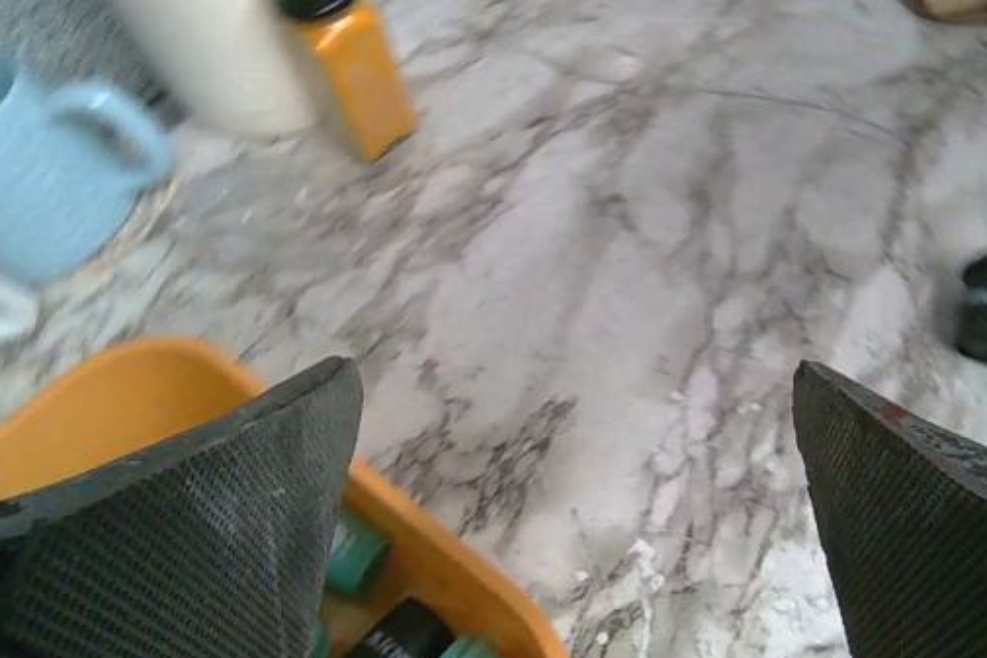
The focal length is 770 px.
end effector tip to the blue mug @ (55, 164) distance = 0.346m
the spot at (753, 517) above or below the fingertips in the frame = below
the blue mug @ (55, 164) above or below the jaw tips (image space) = above
